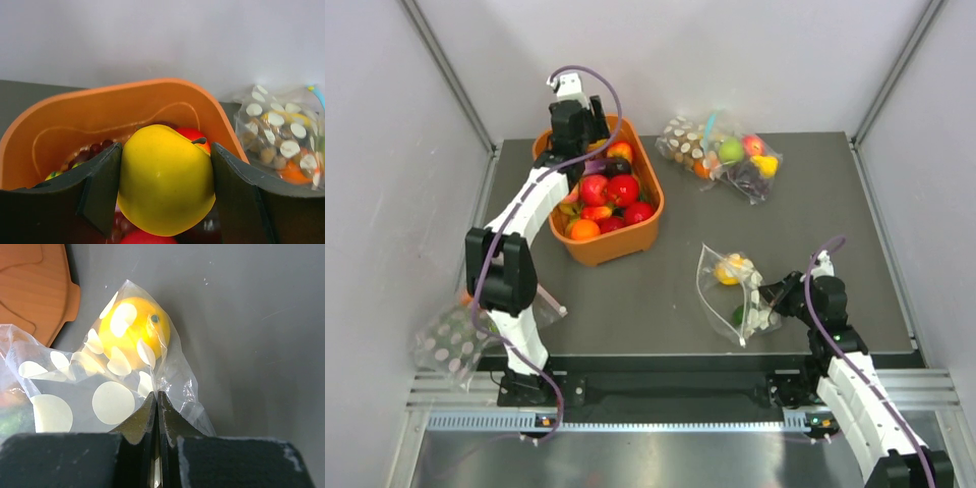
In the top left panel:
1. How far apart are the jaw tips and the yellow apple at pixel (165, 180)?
roughly 1.5 in
